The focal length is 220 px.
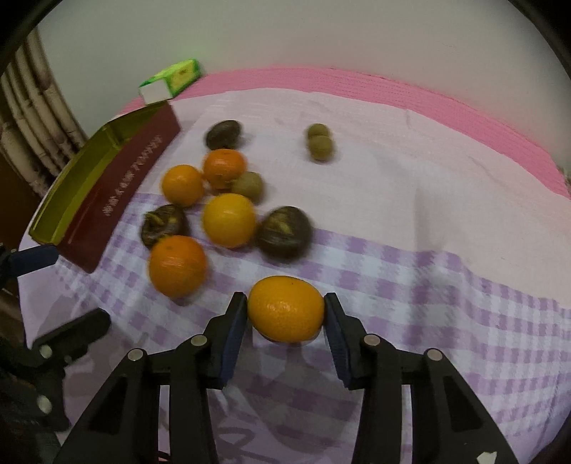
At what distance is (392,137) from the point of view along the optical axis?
0.21m

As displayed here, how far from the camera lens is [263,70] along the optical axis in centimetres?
36.1

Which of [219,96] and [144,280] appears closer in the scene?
[144,280]

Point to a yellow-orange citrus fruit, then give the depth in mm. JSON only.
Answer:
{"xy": [286, 311], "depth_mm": 97}

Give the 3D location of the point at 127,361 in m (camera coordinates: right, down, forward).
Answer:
(-0.058, 0.044, 0.057)

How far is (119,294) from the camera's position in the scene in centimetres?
14.3

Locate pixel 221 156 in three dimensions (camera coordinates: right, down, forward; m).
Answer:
(-0.051, -0.070, 0.165)

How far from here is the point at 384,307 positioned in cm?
12.4

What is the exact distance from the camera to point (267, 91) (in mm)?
292

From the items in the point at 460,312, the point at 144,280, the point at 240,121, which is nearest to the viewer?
the point at 460,312

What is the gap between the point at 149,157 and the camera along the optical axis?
214 millimetres

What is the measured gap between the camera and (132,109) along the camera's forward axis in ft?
1.28

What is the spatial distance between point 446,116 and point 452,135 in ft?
0.23

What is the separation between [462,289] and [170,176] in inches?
9.25

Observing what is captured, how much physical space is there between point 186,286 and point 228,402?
0.08 m

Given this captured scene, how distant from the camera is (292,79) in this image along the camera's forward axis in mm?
318

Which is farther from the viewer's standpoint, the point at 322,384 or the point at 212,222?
the point at 212,222

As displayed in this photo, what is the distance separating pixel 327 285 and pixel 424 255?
0.242ft
